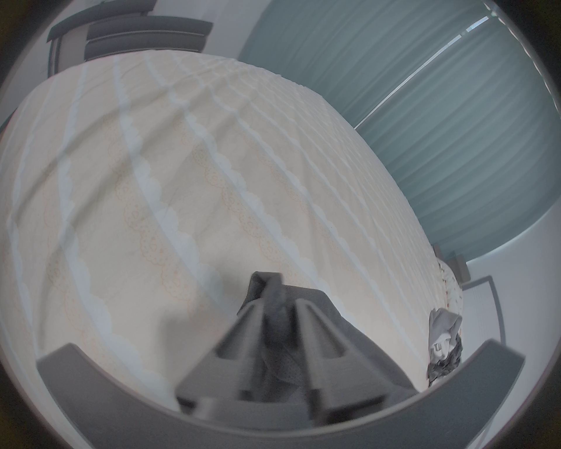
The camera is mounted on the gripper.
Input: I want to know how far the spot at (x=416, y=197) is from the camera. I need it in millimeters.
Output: ~1022 millimetres
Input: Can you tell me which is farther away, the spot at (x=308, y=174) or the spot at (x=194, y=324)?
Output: the spot at (x=308, y=174)
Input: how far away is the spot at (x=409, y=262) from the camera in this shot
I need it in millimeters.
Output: ~344 millimetres
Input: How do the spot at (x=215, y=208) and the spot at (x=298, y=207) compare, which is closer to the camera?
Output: the spot at (x=215, y=208)
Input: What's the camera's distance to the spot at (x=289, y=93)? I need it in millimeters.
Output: ~422 millimetres
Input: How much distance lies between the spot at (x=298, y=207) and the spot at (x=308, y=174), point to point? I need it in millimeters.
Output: ~76 millimetres
